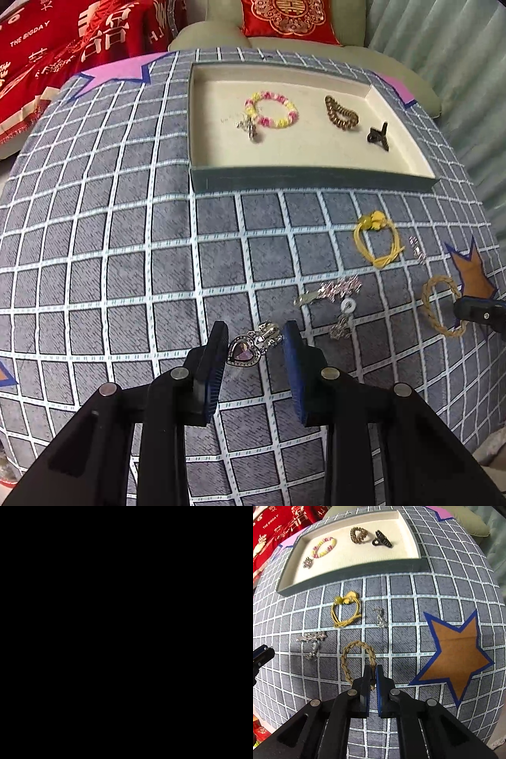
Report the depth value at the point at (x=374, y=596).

Around 0.177m.

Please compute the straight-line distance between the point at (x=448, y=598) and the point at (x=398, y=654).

Around 0.118m.

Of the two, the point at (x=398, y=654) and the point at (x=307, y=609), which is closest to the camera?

The point at (x=398, y=654).

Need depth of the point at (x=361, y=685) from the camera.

Around 0.082m.

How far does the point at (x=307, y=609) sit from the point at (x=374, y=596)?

Around 0.129m.

